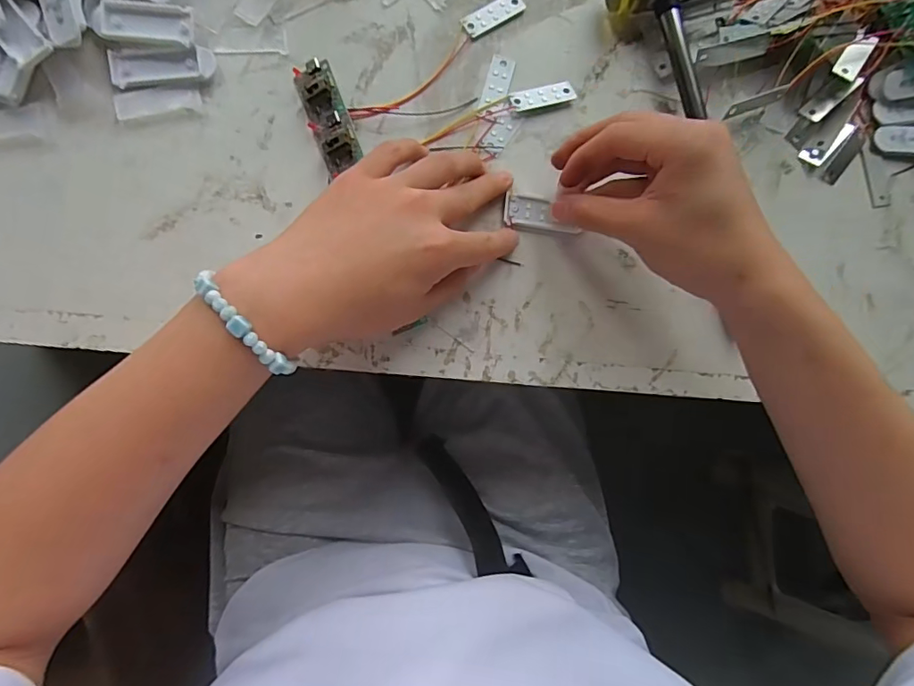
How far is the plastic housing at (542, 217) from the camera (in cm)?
33.1
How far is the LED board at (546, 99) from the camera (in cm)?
33.6
